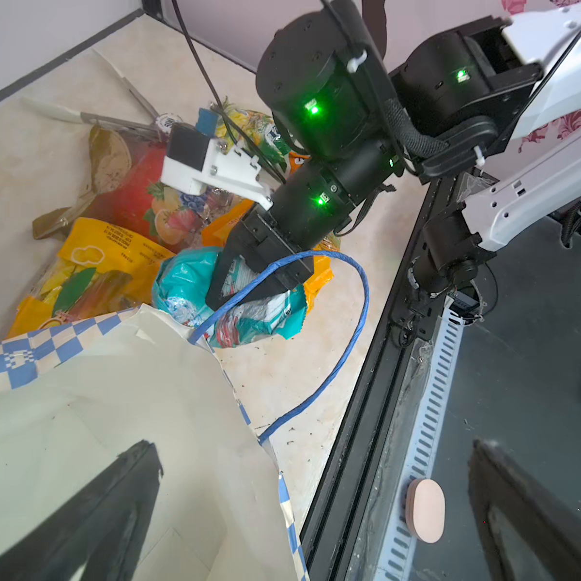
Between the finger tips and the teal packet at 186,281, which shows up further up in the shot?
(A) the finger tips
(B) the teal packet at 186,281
(B) the teal packet at 186,281
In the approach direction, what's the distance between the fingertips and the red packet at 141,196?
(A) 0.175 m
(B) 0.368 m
(B) 0.368 m
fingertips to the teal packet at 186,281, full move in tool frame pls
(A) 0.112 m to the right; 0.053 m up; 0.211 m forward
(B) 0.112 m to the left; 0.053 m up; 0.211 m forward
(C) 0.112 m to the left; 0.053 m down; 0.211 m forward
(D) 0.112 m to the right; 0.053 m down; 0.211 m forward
(C) 0.112 m to the left; 0.053 m down; 0.211 m forward
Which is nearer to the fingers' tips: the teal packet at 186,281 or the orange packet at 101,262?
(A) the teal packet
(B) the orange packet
(A) the teal packet
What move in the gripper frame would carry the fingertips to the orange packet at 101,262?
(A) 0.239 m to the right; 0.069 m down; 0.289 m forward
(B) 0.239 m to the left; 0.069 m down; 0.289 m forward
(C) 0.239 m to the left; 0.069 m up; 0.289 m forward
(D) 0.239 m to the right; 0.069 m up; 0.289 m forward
(B) 0.239 m to the left; 0.069 m down; 0.289 m forward
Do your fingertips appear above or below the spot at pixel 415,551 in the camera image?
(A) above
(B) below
(A) above
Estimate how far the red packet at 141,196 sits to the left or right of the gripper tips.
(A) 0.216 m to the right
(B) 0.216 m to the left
(B) 0.216 m to the left
